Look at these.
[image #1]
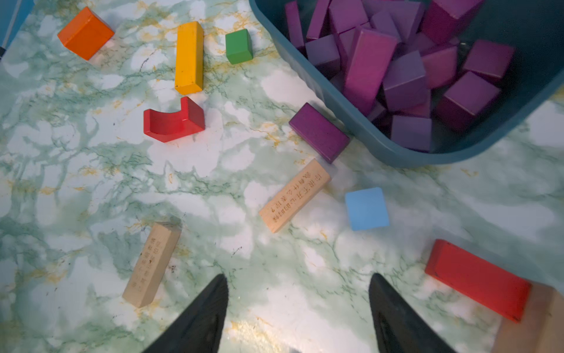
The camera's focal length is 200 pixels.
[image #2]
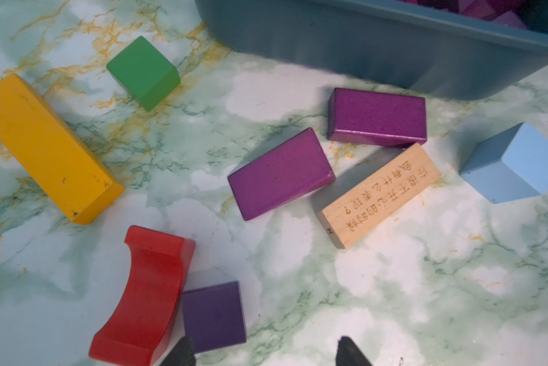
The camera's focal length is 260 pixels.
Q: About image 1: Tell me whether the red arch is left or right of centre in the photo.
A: Left
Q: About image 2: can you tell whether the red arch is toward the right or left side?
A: Left
